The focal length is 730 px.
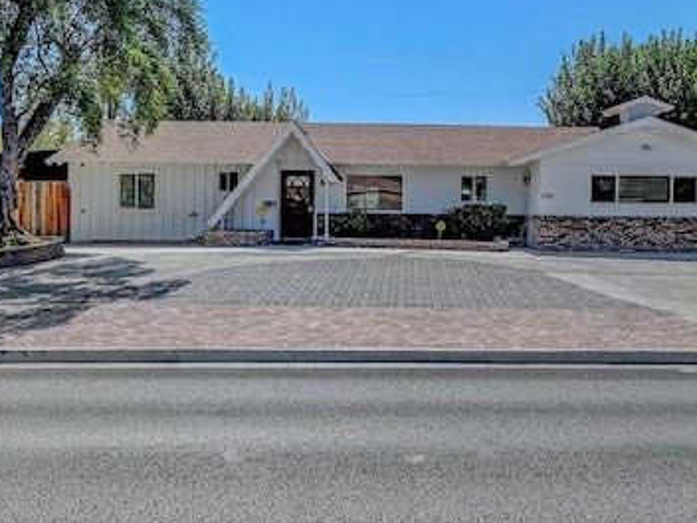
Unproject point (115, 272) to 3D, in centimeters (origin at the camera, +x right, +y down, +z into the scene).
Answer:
(-499, 22, 1579)

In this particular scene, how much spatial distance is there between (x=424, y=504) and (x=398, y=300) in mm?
7673

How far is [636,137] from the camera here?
2329cm

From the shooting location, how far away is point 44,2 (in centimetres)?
1505

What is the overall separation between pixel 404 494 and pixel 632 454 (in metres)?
1.82

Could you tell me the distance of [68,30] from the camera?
17.0 metres

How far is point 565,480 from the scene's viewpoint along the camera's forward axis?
15.5 feet

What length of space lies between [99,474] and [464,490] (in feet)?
7.74

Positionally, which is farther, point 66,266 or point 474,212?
point 474,212

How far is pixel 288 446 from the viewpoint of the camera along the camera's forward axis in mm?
5409

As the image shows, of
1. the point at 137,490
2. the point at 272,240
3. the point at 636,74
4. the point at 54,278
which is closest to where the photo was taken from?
the point at 137,490

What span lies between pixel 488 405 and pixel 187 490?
294cm

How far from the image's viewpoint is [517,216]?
2627 centimetres

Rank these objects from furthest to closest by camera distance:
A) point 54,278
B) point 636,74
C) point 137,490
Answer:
point 636,74 > point 54,278 > point 137,490

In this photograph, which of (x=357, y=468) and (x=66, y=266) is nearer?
(x=357, y=468)

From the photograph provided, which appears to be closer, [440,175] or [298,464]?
[298,464]

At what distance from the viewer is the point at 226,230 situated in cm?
2385

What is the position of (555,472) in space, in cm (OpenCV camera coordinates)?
(138, 139, 488)

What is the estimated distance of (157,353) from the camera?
840 cm

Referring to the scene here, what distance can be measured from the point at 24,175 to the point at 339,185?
41.3 ft

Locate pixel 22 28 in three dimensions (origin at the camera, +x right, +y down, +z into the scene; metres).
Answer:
(-7.18, -5.15, 15.99)

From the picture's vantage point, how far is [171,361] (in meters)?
8.34

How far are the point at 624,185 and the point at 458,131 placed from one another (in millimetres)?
8157
